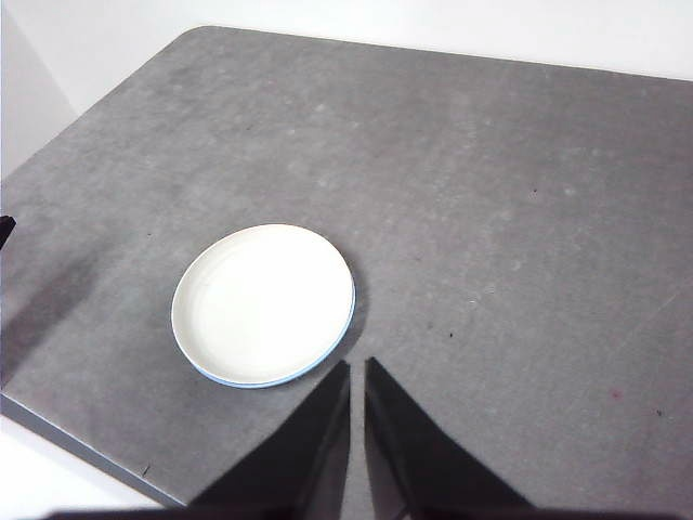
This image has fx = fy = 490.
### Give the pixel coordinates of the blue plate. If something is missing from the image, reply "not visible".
x=244, y=384

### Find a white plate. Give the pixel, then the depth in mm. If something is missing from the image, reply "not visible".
x=262, y=306, 555 millimeters

